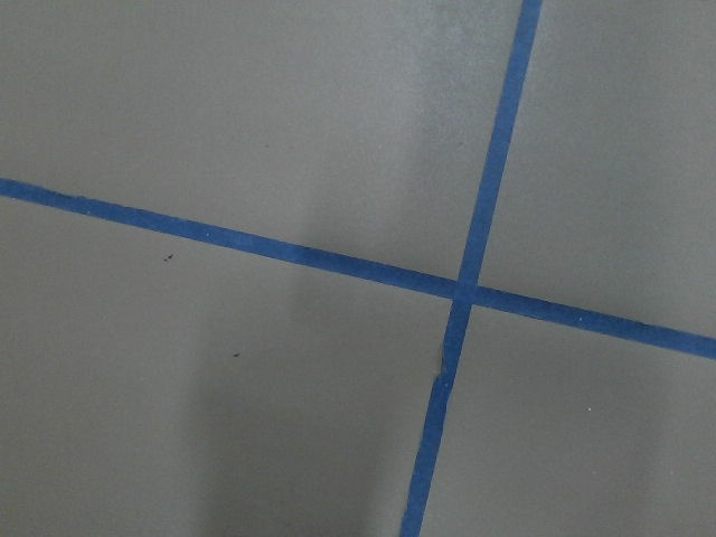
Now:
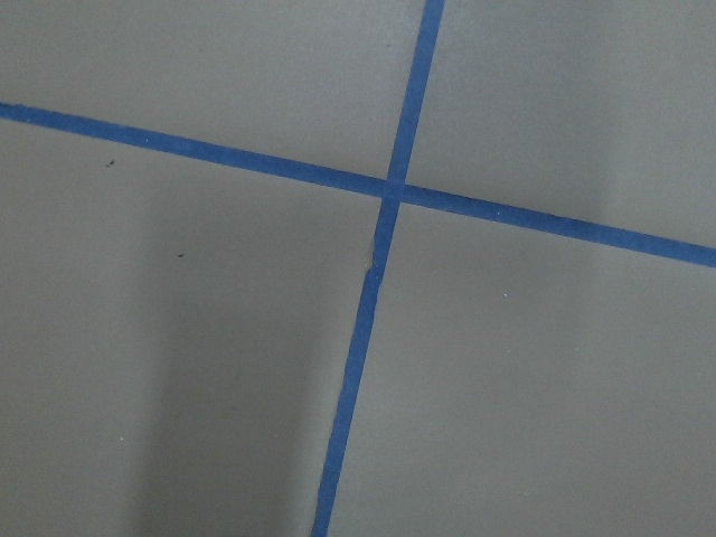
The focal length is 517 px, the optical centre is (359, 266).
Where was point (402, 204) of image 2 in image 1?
[474, 306]
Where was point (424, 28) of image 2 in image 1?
[498, 126]
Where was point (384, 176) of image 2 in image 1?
[455, 276]
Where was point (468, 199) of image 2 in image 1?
[546, 304]
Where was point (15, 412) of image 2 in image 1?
[50, 520]
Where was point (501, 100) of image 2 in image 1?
[581, 200]
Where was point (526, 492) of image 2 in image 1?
out of view
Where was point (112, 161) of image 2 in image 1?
[170, 256]
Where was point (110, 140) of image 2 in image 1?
[170, 234]
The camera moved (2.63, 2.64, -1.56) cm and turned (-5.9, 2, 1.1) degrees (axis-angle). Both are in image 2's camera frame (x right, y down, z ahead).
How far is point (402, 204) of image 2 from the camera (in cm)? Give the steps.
In image 1: (474, 306)
Lens distortion: small
Without the rotation = (474, 306) rotated by (5.9, -2, -1.1) degrees = (455, 251)
Parallax in x = 455 - 402 = 53 px
Pixels from centre = 455 - 359 = 96 px
Depth = (focal length × move right - pixels from centre × move ahead) / parallax = (517 × 2.63 - 96 × (-1.56)) / 53 = (1359.71 - (-149.76)) / 53 = 1509.47 / 53 = 28.5 cm
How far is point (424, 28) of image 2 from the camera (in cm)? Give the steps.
In image 1: (498, 126)
Lens distortion: small
Without the rotation = (498, 126) rotated by (5.9, -2, -1.1) degrees = (480, 66)
Parallax in x = 480 - 424 = 56 px
Pixels from centre = 480 - 359 = 121 px
Depth = (focal length × move right - pixels from centre × move ahead) / parallax = (517 × 2.63 - 121 × (-1.56)) / 56 = (1359.71 - (-188.76)) / 56 = 1548.47 / 56 = 27.7 cm
